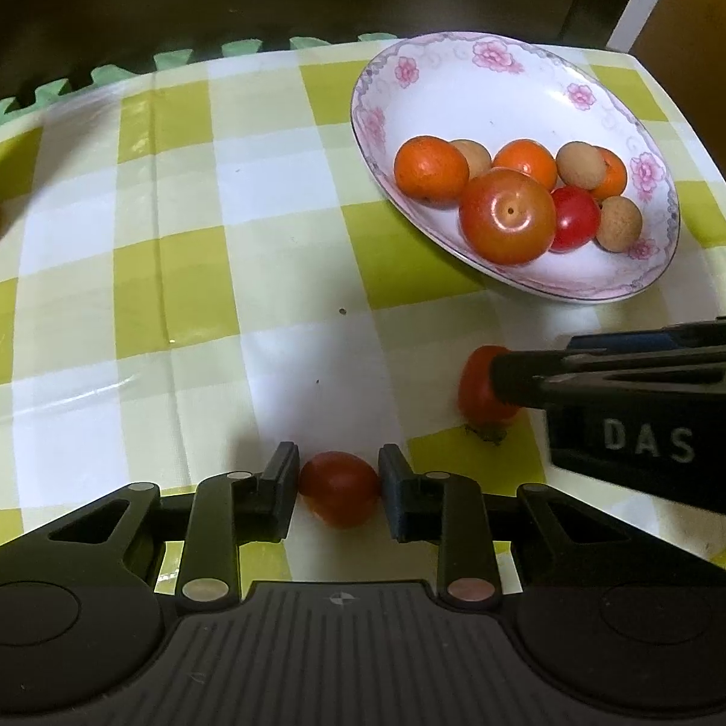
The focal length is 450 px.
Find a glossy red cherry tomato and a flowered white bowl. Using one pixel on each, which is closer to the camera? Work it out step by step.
Glossy red cherry tomato: pixel (340, 488), depth ≈ 14.2 cm
Flowered white bowl: pixel (484, 88), depth ≈ 22.6 cm
Comparison: 14.2 < 22.6
Answer: glossy red cherry tomato
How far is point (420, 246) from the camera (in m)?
0.203
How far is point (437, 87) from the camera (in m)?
0.221
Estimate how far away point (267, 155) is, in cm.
21.3
